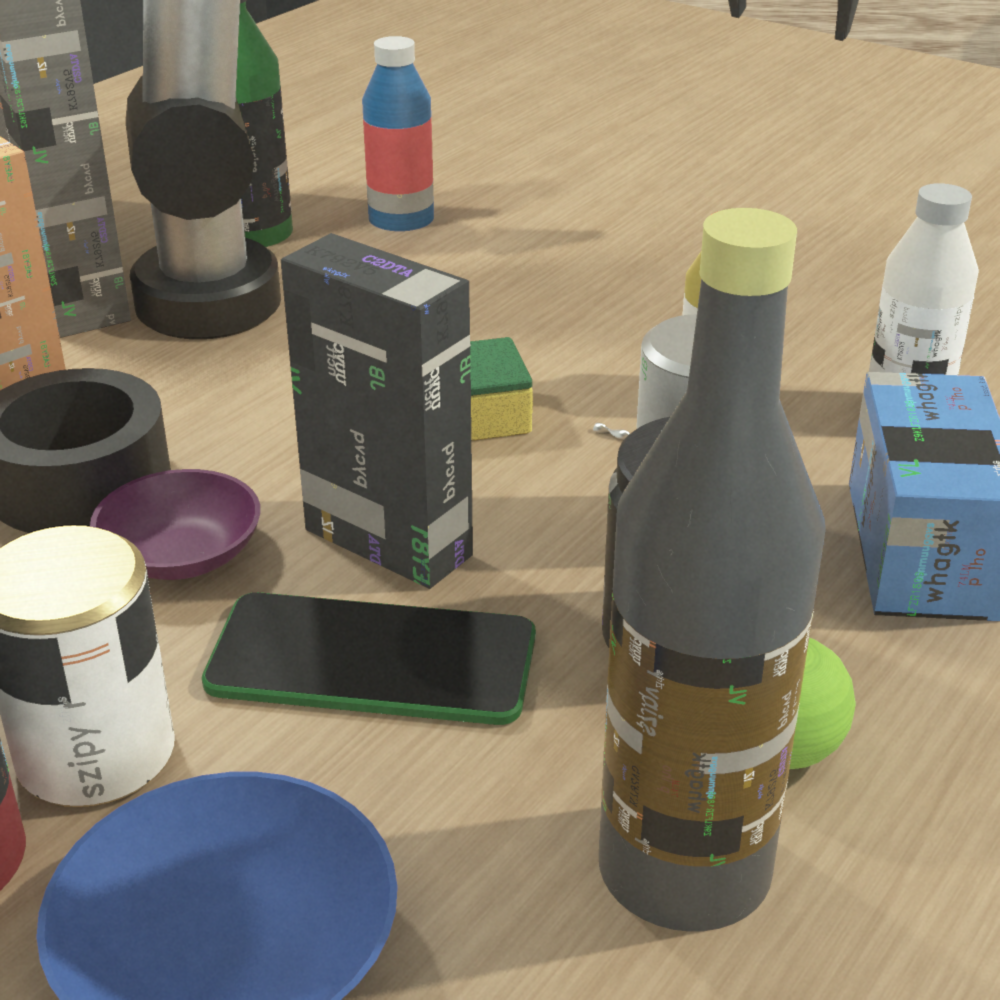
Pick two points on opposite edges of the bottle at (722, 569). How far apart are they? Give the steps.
Physical size ≈ 7.3 cm
Edge pixels: (614, 563), (818, 575)
Apparent size = sqrt((818 - 614)^2 + (575 - 563)^2) = 204 px
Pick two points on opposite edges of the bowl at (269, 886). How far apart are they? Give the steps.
Physical size ≈ 14.2 cm
Edge pixels: (47, 886), (397, 886)
Apparent size = 397 - 47 = 350 px
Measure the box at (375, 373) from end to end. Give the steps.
Physical size ≈ 17.6 cm
Edge pixels: (374, 248), (378, 564)
Apparent size = sqrt((378 - 374)^2 + (564 - 248)^2) = 316 px
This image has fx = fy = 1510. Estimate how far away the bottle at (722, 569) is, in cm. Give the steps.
Distance from the camera = focal length * physical size / apparent size = 1510 * 7.3 / 204 = 54.0 cm
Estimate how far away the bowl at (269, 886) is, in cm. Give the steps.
Distance from the camera = focal length * physical size / apparent size = 1510 * 14.2 / 350 = 61.3 cm
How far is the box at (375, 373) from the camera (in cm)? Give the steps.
Distance from the camera = focal length * physical size / apparent size = 1510 * 17.6 / 316 = 84.1 cm
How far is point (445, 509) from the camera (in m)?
0.801
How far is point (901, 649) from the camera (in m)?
0.777
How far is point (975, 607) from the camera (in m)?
0.791
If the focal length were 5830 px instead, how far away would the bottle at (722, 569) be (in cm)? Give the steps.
Distance from the camera = focal length * physical size / apparent size = 5830 * 7.3 / 204 = 208.6 cm
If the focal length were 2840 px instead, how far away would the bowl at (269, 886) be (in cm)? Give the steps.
Distance from the camera = focal length * physical size / apparent size = 2840 * 14.2 / 350 = 115.2 cm
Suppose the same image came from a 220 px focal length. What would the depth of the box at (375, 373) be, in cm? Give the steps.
Distance from the camera = focal length * physical size / apparent size = 220 * 17.6 / 316 = 12.3 cm
